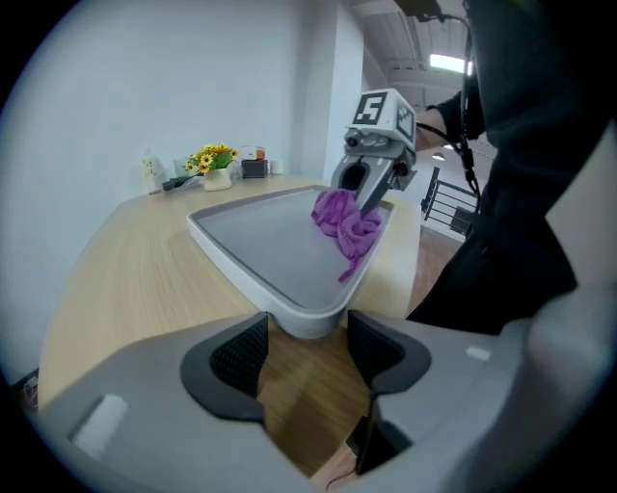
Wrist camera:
the spot at pixel (314, 198) observed depth (centimetres) = 36
distance camera to the spot at pixel (334, 241) (centimetres) = 20
Euclidean distance the spot at pixel (230, 201) to the spot at pixel (334, 241) (centimetres) = 21
